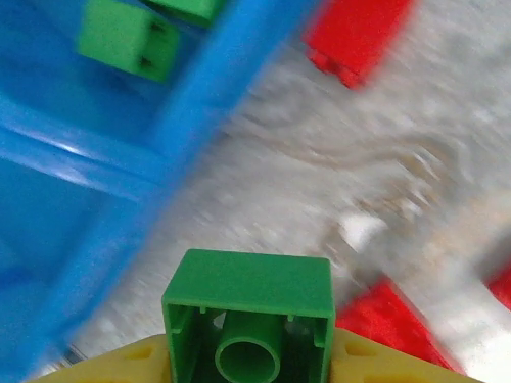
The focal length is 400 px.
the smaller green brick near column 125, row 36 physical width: 3.1 cm
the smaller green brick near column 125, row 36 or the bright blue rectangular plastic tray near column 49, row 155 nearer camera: the bright blue rectangular plastic tray
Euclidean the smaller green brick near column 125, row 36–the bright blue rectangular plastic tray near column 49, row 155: 8.6 cm
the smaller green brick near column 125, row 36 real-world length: 5.0 cm
